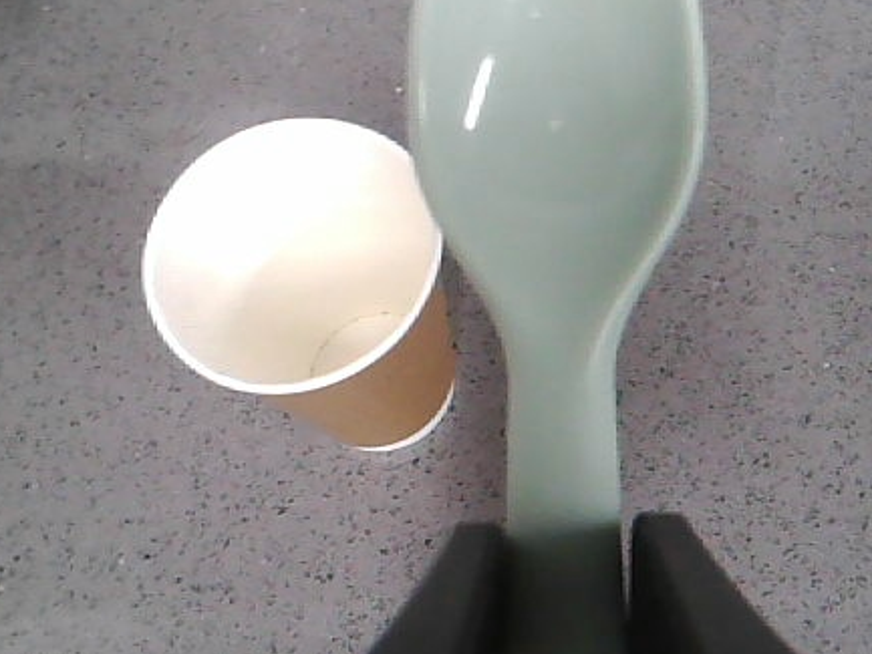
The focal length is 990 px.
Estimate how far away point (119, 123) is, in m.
0.47
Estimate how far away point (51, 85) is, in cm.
47.7
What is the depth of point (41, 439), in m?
0.41
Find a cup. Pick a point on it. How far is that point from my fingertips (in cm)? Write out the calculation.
Where the fingertips would meet: pixel (566, 581), depth ~ 12.0 cm
Cup: pixel (291, 262), depth ~ 36.5 cm
Forward = object depth - fingertip depth = 36.5 - 12.0 = 24.5 cm
Right of the fingertips ~ -10.1 cm
Down from the fingertips ~ -5.7 cm
Straight-line distance = sqrt(forward**2 + right**2 + down**2) = sqrt(24.5**2 + (-10.1)**2 + (-5.7)**2) = 27.1 cm
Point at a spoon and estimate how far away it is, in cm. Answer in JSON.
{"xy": [554, 35], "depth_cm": 13.2}
